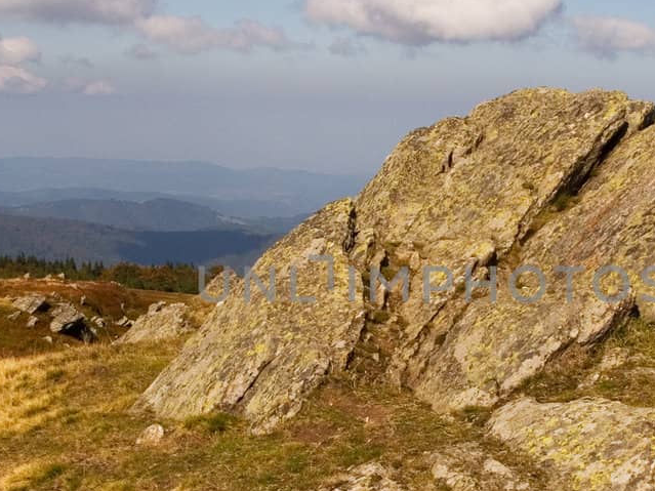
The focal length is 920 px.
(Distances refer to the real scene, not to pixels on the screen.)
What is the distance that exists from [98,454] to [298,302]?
319 inches

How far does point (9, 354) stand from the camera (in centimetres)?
6664

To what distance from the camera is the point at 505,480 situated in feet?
69.6

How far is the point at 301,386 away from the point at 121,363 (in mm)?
11441

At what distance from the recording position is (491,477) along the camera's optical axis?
845 inches

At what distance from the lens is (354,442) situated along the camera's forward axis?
2592 cm

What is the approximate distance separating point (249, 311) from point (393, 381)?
6.08 m

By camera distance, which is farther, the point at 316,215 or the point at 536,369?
the point at 316,215

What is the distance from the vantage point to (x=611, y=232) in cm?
3031

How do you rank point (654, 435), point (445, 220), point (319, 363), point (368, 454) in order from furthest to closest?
point (445, 220)
point (319, 363)
point (368, 454)
point (654, 435)

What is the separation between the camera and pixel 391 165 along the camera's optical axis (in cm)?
3953

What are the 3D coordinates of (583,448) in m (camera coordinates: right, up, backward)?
(6.13, -4.86, -21.39)

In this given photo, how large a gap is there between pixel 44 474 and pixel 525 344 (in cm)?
1442

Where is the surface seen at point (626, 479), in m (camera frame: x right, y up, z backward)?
(6.70, -5.24, -19.91)

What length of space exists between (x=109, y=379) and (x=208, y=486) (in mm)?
11780

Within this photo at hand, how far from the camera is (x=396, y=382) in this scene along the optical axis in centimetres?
2926

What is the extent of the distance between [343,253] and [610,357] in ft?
36.9

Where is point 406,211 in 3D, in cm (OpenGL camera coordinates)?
(316, 130, -3629)

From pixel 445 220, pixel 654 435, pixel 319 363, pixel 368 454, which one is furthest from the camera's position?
pixel 445 220

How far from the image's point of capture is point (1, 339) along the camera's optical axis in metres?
74.2

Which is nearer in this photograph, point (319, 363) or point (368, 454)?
point (368, 454)

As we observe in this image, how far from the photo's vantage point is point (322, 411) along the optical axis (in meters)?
27.9
